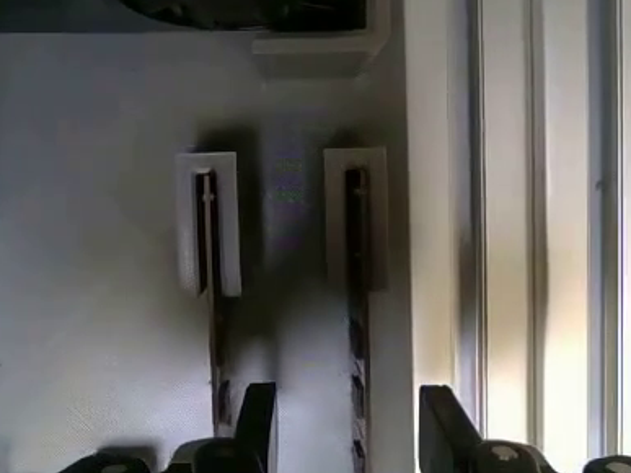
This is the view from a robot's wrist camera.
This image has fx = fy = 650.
Q1. What is the distance between the slatted table at [628, 132] and the ram at [354, 279], measured point to point?
A1. About 8.7 centimetres apart.

Q2. Distance of pixel [398, 201] from the lens?
A2. 17.9 centimetres, roughly.

Q3. does the ram at [354, 279] sit further than 8 centimetres away from the lens
A3. yes

Q4. What distance separates pixel [628, 405] from the camera?
A4. Looks like 19.0 centimetres.

Q5. How far is it from pixel [141, 132] over to pixel [556, 134]?
A5. Estimated: 11.5 centimetres.

Q6. Give me the range from the camera to pixel [613, 402].
A6. About 19.0 centimetres from the camera.

